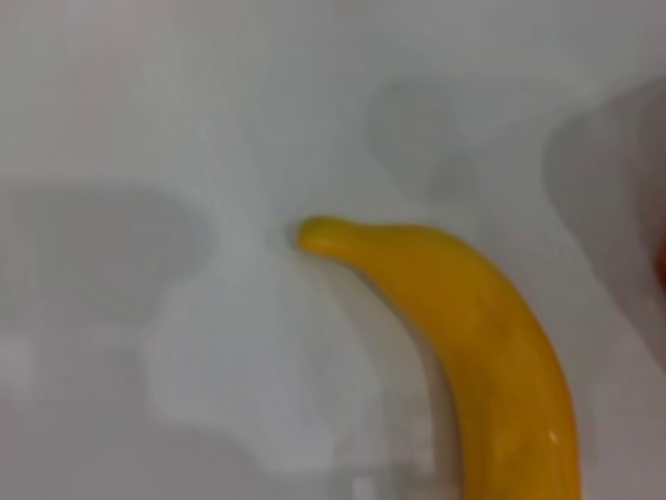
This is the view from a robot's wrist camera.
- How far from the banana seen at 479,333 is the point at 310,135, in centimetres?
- 10.1 centimetres
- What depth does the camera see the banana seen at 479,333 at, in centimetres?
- 22.3 centimetres
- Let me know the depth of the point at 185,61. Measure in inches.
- 10.0 inches
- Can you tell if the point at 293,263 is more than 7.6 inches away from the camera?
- yes
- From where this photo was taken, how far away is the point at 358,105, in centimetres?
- 25.8 centimetres
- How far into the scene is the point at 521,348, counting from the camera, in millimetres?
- 223 millimetres
